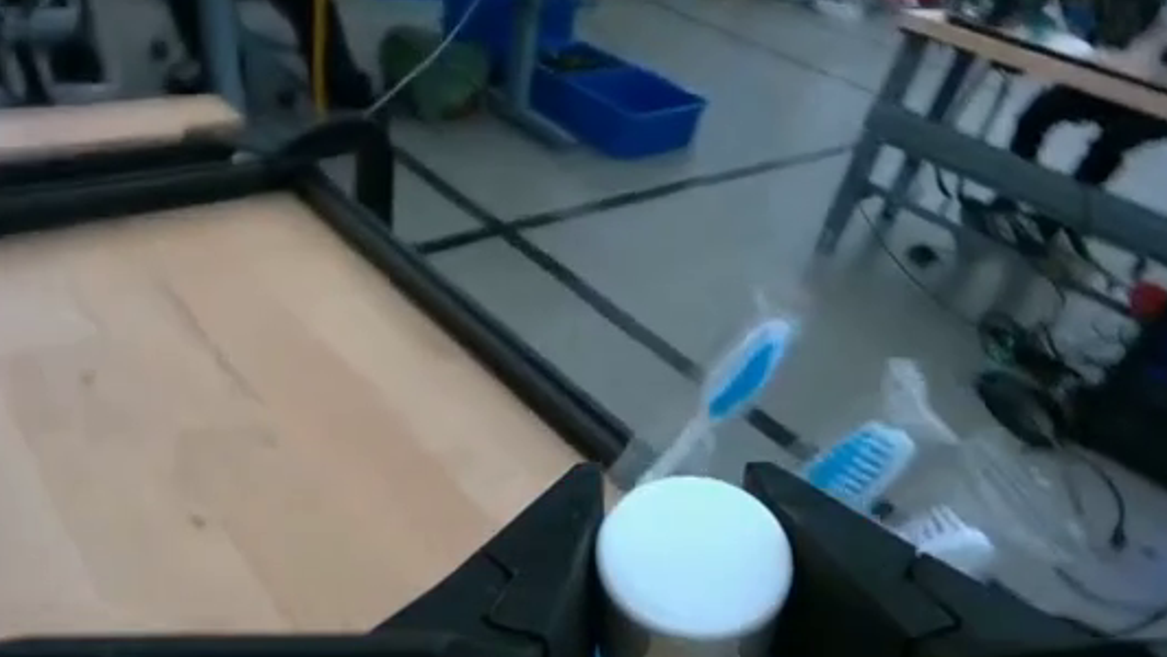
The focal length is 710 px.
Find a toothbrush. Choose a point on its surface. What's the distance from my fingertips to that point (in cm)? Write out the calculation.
Where the fingertips would meet: pixel (672, 489), depth: about 10.9 cm
Toothbrush: pixel (859, 465), depth: about 16.7 cm
Forward = object depth - fingertip depth = 16.7 - 10.9 = 5.8 cm
Right of the fingertips: about 5.0 cm
Down from the fingertips: about 0.4 cm
Distance = sqrt(forward^2 + right^2 + down^2) = sqrt(5.8^2 + 5.0^2 + 0.4^2) = 7.7 cm
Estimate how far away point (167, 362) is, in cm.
36.4
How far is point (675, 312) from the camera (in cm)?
207.7
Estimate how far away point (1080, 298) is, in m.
2.439
